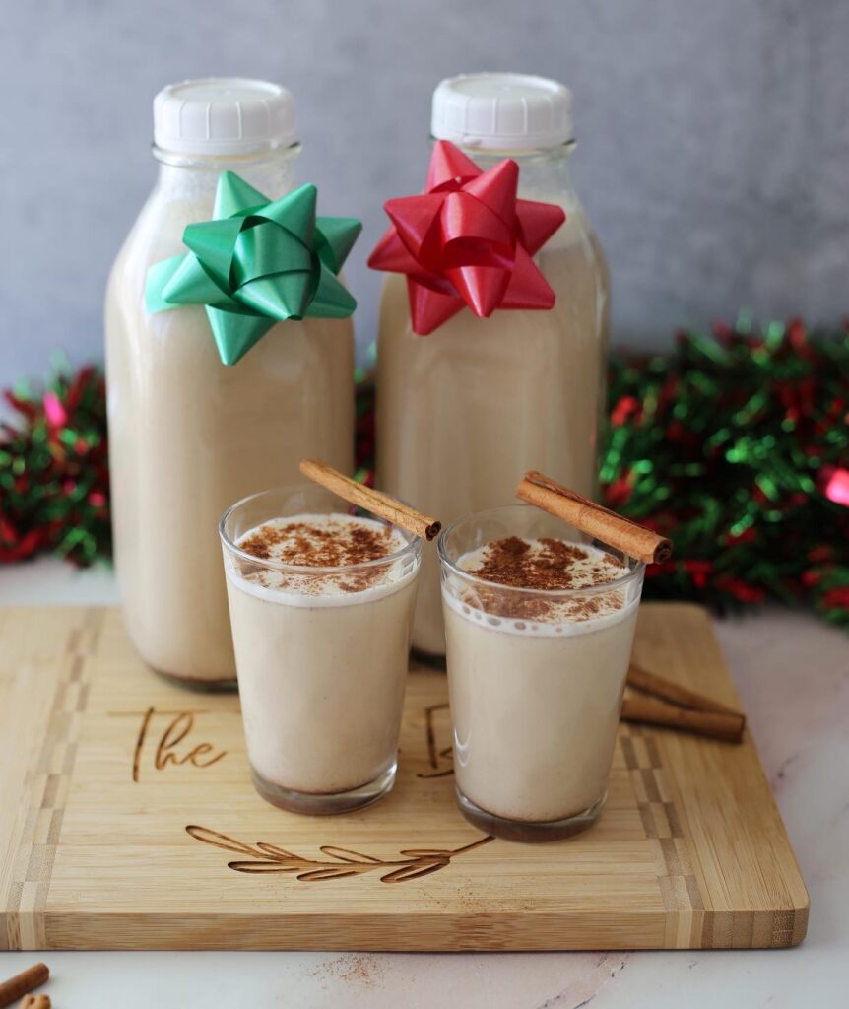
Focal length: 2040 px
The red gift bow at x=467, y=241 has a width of 7 cm.
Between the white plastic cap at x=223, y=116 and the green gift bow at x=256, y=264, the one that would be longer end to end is the green gift bow.
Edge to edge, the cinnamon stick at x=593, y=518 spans 1 cm.
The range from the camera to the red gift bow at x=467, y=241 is 73 cm.
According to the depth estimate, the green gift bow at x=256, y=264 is 72 cm from the camera.
